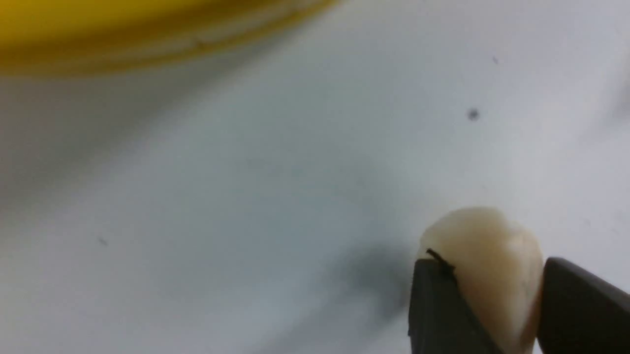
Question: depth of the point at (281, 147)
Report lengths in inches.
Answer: 4.4 inches.

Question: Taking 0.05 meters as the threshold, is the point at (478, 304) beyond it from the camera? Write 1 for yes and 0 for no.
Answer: 1

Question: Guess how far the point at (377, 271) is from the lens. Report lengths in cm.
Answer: 12.8 centimeters.

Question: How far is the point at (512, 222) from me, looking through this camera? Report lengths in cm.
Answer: 12.5 centimeters.

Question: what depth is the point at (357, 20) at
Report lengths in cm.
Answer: 10.6 centimeters.

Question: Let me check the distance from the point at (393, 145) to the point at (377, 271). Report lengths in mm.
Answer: 37 millimeters.

